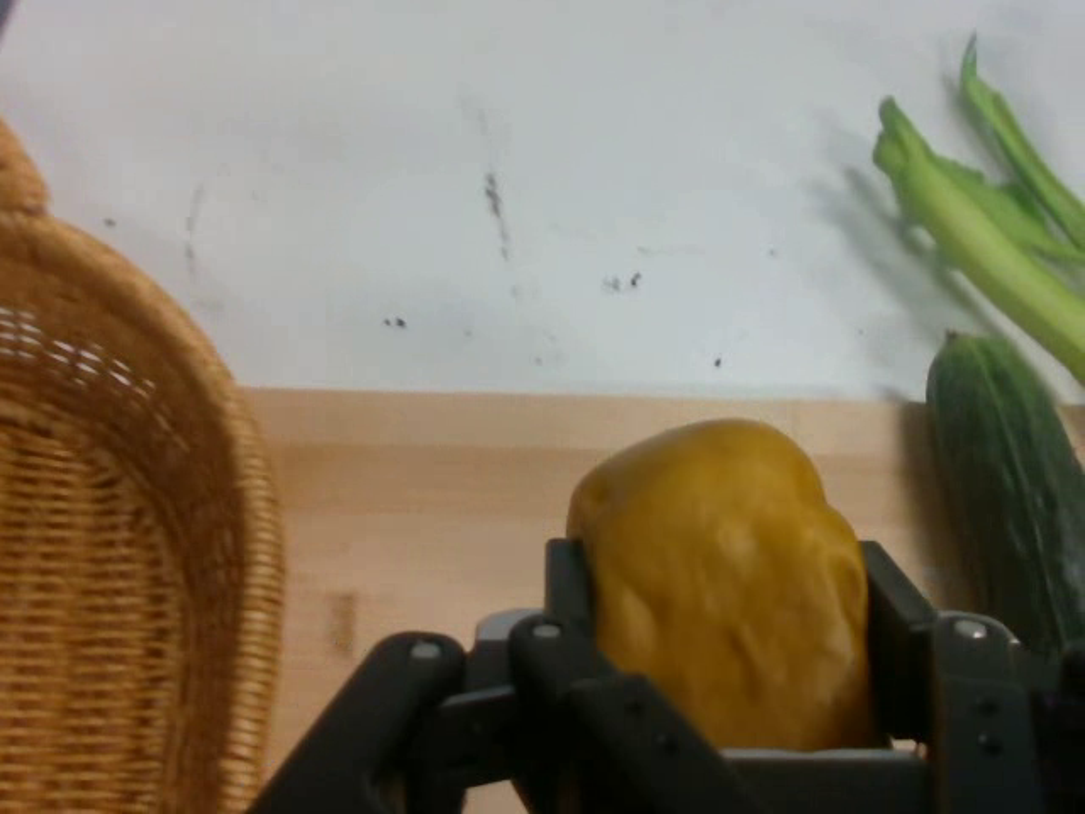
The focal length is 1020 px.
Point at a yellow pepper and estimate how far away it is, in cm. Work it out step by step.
Position in the image: (729, 579)
Opposite edges: (597, 601), (865, 576)
Size in the image = sqrt((865 - 597)^2 + (601 - 576)^2) = 269 px
Physical size: about 4.0 cm
Distance from the camera = focal length * physical size / size in the image = 1020 * 4.0 / 269 = 15.2 cm
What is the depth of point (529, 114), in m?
0.409
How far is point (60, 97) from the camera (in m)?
0.410
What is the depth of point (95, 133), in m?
0.405
